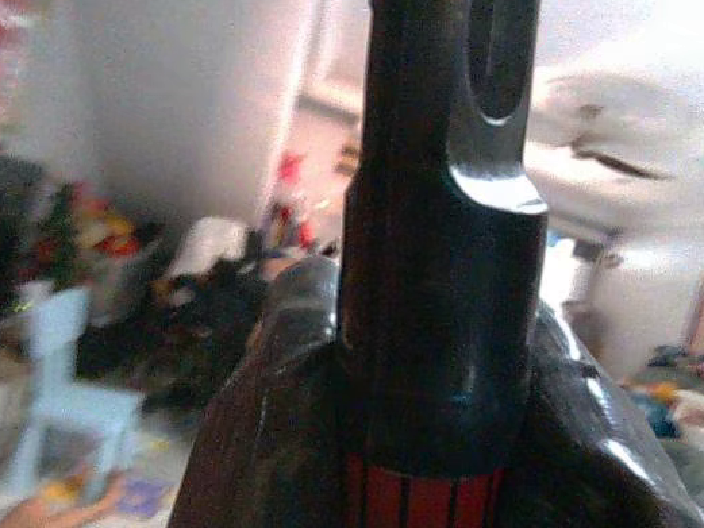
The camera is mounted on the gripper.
The camera sees the spot at (372, 358) at a depth of 6 centimeters.
The spot at (347, 489) appears at a camera distance of 6 centimeters.
By my estimate, the spot at (406, 482) is 6 centimeters from the camera.
The range from the camera to the spot at (445, 447) is 6 centimeters.
The estimated depth of the spot at (489, 78) from the camera is 6 centimeters.
